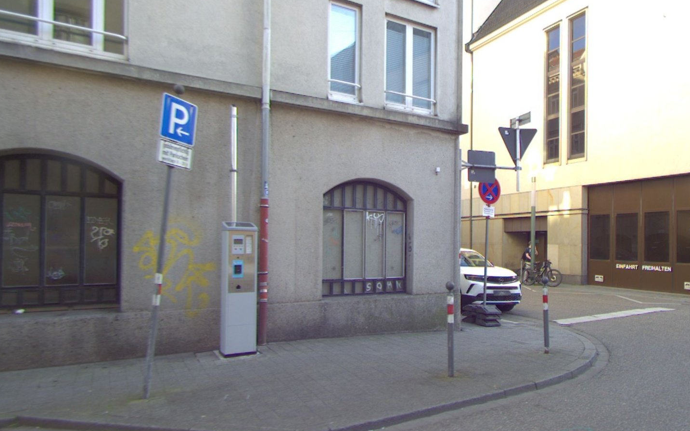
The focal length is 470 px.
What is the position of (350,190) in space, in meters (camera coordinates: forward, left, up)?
(7.98, -0.10, 0.40)

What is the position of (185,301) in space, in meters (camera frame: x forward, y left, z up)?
(6.55, 2.13, -1.11)

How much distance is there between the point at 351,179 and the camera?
7.92 metres

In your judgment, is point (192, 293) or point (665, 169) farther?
point (665, 169)

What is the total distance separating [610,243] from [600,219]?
2.43 metres

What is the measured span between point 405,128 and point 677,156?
13.0m

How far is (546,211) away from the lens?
21.0 m

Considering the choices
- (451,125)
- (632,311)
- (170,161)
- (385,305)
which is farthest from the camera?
(632,311)

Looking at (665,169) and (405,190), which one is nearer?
(405,190)

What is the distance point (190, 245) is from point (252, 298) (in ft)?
3.65

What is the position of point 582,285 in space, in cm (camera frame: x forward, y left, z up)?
(1669, -878, -248)

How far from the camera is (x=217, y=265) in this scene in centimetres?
676

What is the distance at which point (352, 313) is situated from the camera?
7647 mm

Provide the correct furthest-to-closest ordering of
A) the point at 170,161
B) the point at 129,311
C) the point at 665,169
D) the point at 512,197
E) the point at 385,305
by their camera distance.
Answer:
the point at 512,197
the point at 665,169
the point at 385,305
the point at 129,311
the point at 170,161

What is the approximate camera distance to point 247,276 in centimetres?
630

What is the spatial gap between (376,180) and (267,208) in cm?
207

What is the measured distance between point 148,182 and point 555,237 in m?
18.5

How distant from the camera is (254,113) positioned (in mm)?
7059

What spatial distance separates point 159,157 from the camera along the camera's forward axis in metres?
4.86

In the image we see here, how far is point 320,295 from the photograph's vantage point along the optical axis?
7.47 metres

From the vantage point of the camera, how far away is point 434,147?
8.49 m

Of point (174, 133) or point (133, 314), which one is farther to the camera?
point (133, 314)

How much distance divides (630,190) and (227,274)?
17.2 m
